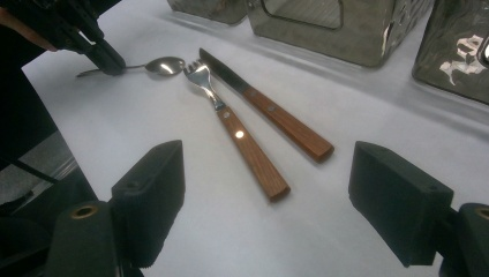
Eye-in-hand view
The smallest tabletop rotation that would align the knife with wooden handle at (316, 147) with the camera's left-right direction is 55 deg.
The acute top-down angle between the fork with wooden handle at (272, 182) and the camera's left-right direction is 61 deg.
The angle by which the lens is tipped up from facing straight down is 38 deg.
